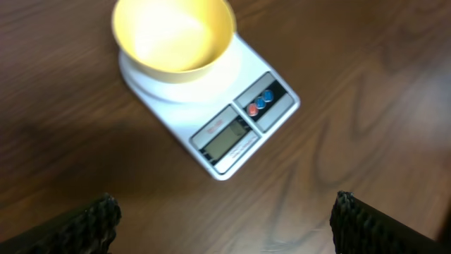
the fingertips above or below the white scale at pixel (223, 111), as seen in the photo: Below
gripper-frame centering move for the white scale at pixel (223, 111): Left 0.4 centimeters, then down 3.1 centimeters
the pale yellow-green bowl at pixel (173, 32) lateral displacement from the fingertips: Left 6.4 centimeters
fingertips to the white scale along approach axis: 18.1 centimeters
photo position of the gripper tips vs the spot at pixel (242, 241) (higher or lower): Higher
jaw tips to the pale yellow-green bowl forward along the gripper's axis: 22.3 centimeters
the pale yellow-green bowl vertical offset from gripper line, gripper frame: Up 5.3 centimeters
